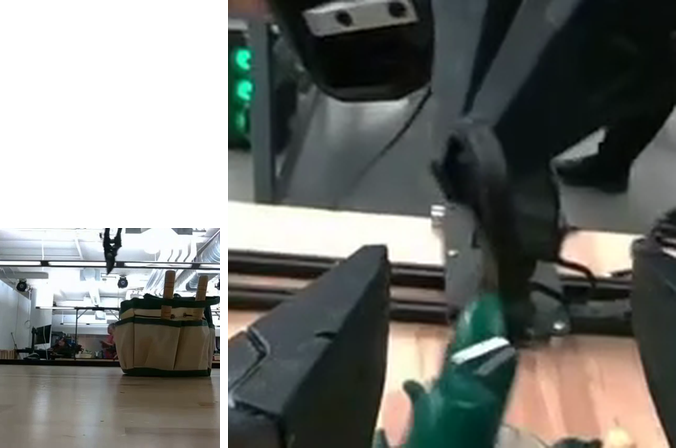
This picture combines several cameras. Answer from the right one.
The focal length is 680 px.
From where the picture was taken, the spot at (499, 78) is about 13.3 centimetres away.
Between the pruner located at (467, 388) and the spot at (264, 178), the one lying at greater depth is the spot at (264, 178).
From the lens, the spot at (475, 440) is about 11.8 centimetres away.
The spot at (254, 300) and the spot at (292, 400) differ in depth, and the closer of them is the spot at (292, 400).
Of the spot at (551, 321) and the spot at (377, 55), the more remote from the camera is the spot at (551, 321).
